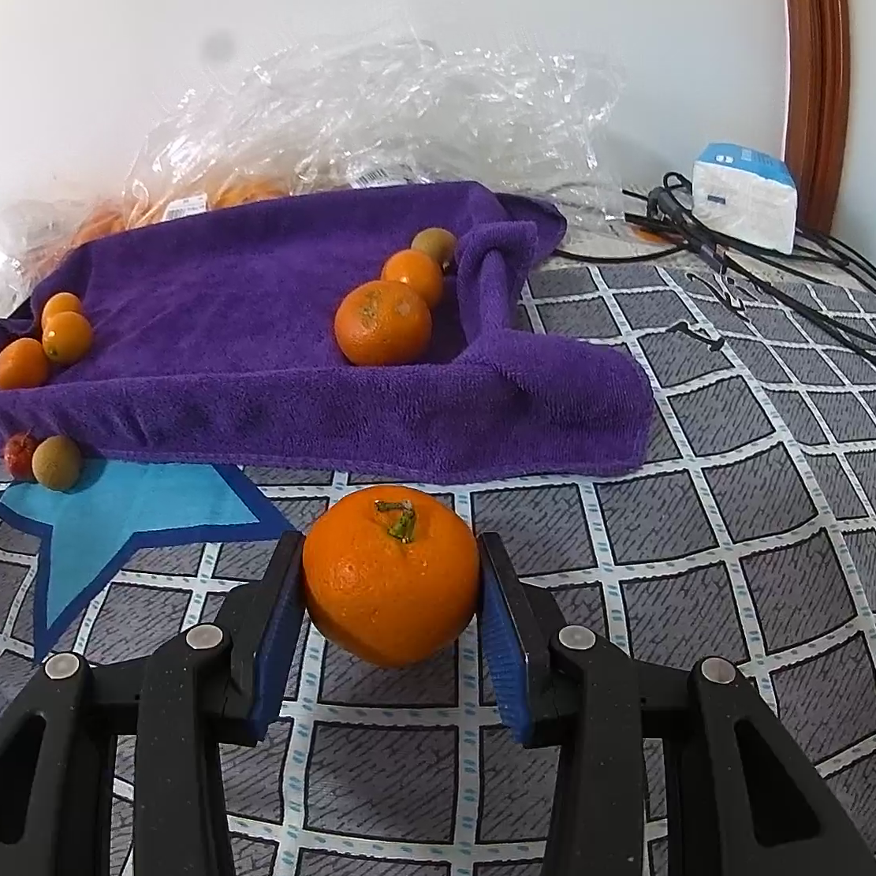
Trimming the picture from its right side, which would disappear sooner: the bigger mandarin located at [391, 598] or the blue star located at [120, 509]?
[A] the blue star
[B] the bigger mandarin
B
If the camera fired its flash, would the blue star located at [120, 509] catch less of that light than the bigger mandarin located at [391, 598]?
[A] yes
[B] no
A
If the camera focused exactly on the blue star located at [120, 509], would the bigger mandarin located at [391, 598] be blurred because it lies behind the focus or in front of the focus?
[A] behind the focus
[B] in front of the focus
B
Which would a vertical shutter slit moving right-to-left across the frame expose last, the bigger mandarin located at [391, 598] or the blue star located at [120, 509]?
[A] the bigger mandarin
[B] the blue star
B
